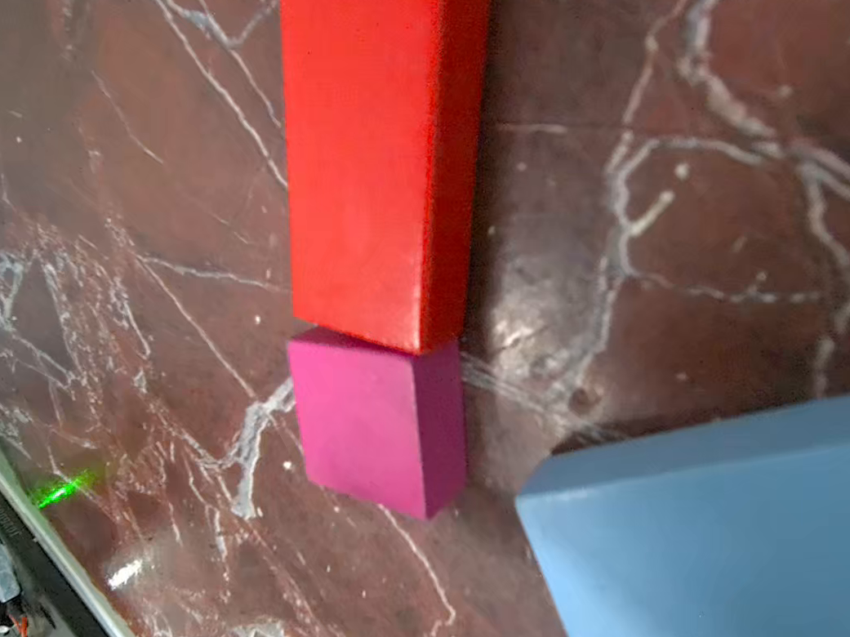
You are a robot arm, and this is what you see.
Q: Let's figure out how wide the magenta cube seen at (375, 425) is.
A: Just about 3.3 centimetres.
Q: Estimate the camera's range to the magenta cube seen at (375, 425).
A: It's about 9.9 centimetres away.
